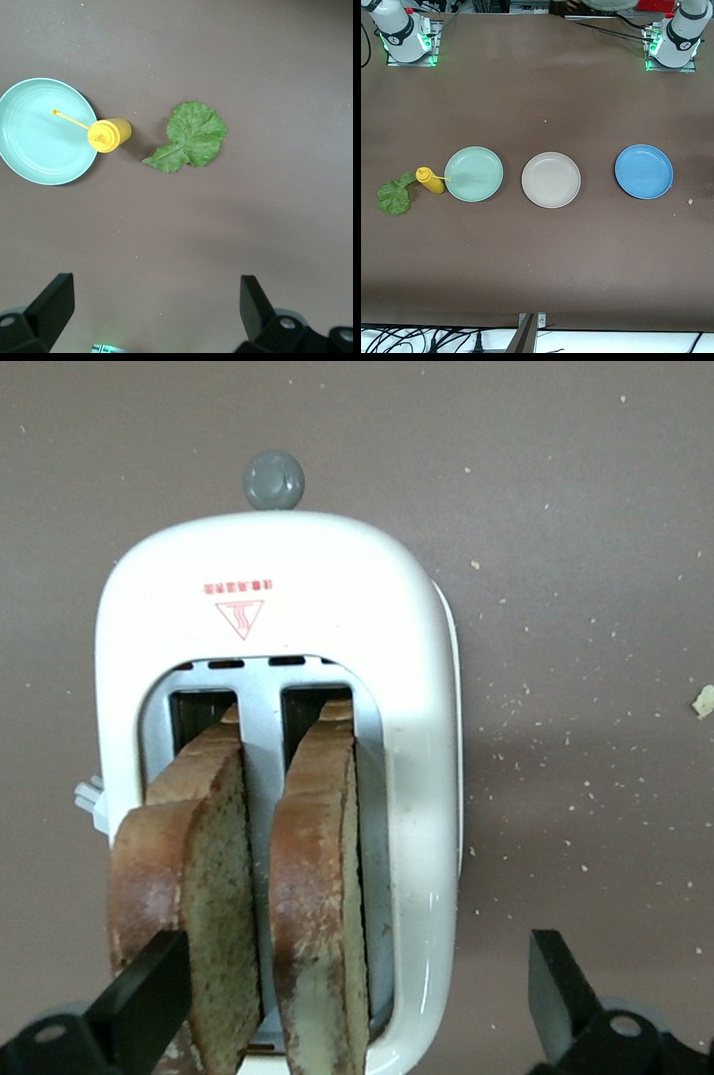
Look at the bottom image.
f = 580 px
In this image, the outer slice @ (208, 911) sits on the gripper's left.
